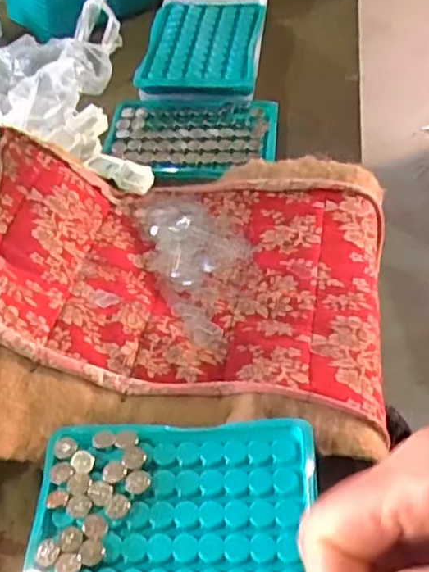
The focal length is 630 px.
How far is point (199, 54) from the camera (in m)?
0.53
